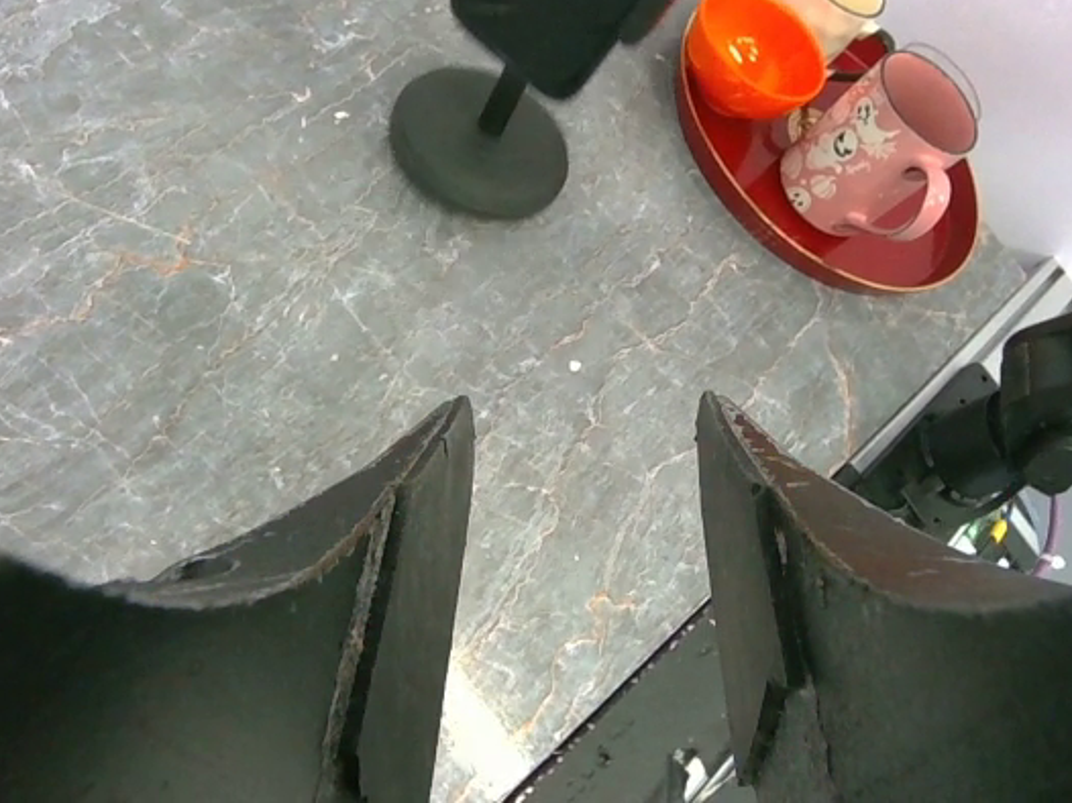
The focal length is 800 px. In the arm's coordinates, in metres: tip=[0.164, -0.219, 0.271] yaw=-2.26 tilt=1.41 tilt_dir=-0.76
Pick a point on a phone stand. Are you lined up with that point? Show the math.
Phone stand: pixel (471, 139)
Where the gripper would land if lowered straight down: (342, 622)
Gap right in the picture ≈ 0.029 m
Gap up in the picture ≈ 0.270 m
Picture right, in the arm's axes = (cos(yaw), sin(yaw)) = (cos(-2.26), sin(-2.26)) = (-0.636, -0.772)
Picture up, in the arm's axes = (-sin(yaw), cos(yaw)) = (0.772, -0.636)
Move = gap right × picture right + gap up × picture up = 0.029 × (-0.636, -0.772) + 0.270 × (0.772, -0.636) = (0.190, -0.194) m
Goal = tip + move = (0.164, -0.219) + (0.190, -0.194) = (0.354, -0.413) m
Distance to move = √(0.190² + (-0.194)²) = 0.272 m
Lined up (within 0.02 m)? 0.272 ≥ 0.02, so no
